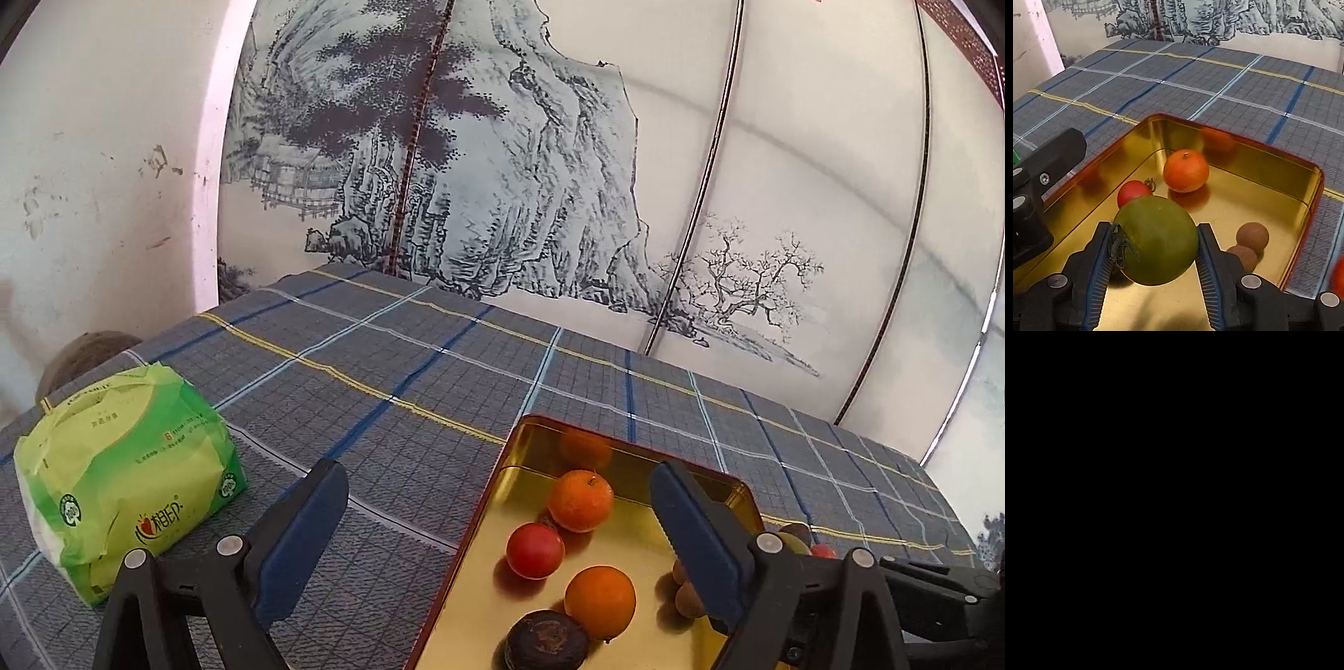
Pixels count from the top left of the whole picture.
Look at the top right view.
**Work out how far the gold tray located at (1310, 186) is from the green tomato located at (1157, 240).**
As the crow flies, the gold tray located at (1310, 186) to the green tomato located at (1157, 240) is 16.2cm.

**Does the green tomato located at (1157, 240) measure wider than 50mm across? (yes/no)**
no

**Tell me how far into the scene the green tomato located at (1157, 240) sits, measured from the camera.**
The distance from the camera to the green tomato located at (1157, 240) is 10.0cm.

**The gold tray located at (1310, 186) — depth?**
In this image, the depth of the gold tray located at (1310, 186) is roughly 19.7cm.

